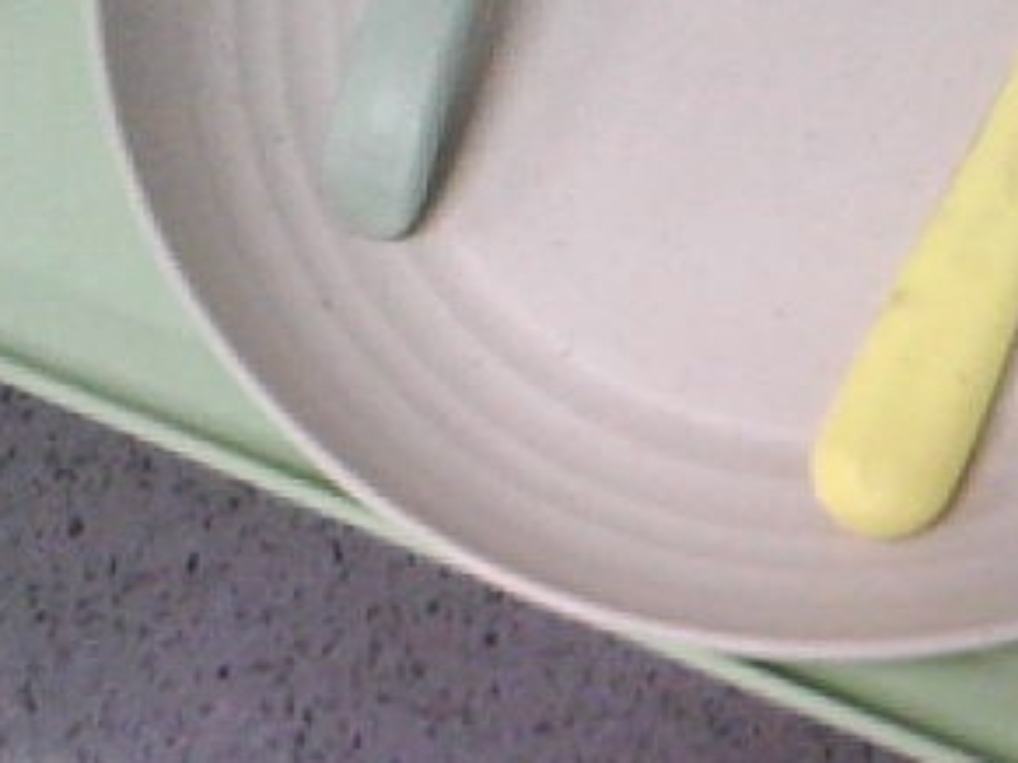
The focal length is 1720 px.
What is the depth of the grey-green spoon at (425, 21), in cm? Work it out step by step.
True span ≈ 1.9 cm
Endpoints: (365, 1), (485, 41)
Apparent span = √((485 − 365)² + (41 − 1)²) = 126 px
Depth = focal length × true span ÷ apparent span = 1720 × 1.9 ÷ 126 = 25.9 cm
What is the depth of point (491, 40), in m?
0.282
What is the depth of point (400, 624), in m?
0.274
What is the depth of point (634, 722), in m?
0.270
